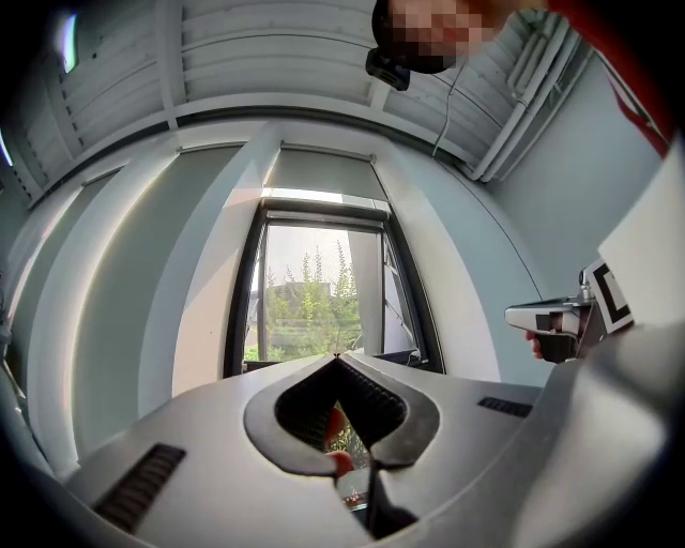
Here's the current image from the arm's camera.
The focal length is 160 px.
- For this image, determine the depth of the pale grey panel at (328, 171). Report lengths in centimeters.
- 96.2 cm
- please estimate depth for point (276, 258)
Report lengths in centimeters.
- 83.0 cm
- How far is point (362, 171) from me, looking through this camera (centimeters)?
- 107.0 cm
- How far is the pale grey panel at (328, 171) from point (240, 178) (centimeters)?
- 68.1 cm
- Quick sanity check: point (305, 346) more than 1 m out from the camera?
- nope
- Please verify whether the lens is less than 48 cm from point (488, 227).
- nope
